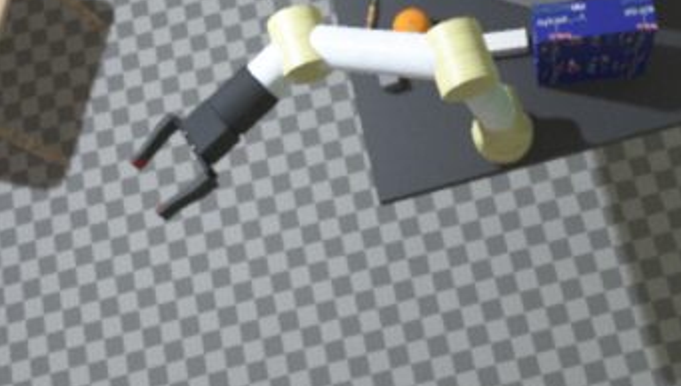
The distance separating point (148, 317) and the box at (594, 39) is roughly 4.9 ft.
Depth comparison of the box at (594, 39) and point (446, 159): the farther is point (446, 159).
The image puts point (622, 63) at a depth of 4.7 ft.
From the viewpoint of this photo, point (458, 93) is 3.7 ft away.
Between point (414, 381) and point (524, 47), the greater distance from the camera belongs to point (414, 381).
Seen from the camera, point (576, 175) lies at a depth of 7.6 ft.
